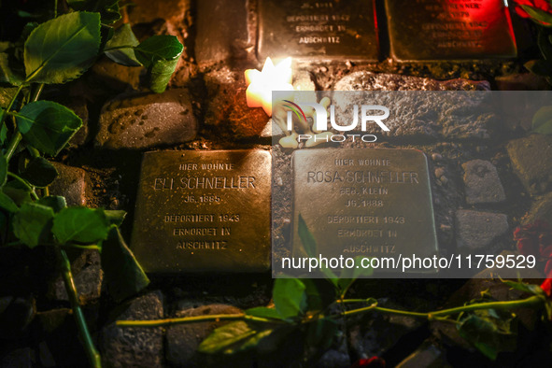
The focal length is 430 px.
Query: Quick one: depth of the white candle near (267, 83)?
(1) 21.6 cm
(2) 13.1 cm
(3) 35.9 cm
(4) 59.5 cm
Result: 3
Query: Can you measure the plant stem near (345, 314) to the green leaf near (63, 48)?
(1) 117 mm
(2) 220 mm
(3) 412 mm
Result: 2
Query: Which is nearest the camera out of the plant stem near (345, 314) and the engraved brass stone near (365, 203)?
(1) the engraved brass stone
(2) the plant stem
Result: 2
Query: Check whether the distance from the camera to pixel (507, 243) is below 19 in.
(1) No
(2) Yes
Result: 2
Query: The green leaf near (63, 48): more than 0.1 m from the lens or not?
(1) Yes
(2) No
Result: 1
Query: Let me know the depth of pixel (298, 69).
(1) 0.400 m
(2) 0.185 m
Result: 1
